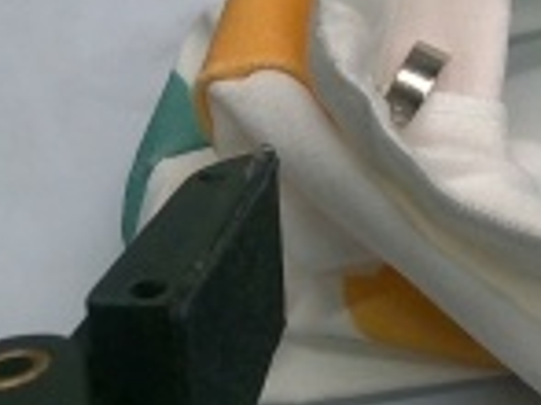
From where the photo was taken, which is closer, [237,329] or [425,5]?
[237,329]

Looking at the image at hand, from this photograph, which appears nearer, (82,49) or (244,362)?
(244,362)

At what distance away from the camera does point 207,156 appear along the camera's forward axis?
186 mm

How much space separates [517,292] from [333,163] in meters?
0.042

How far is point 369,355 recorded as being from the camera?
18.2cm

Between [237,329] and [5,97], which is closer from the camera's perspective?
[237,329]

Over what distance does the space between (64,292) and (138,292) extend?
0.465ft

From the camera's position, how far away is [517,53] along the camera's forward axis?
247 mm

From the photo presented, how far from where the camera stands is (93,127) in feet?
0.825

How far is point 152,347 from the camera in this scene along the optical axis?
0.073 metres

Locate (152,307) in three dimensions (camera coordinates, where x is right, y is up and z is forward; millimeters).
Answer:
(-10, -9, 72)

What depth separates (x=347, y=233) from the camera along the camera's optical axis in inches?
6.29

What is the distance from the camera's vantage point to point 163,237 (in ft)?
0.278

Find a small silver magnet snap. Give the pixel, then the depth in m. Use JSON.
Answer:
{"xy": [421, 79], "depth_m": 0.165}

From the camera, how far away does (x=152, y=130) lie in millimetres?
199

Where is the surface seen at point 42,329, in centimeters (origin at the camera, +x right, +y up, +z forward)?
(-5.2, -3.0, 20.5)

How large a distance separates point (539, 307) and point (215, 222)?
8.1 centimetres

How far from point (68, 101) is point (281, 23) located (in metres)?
0.119
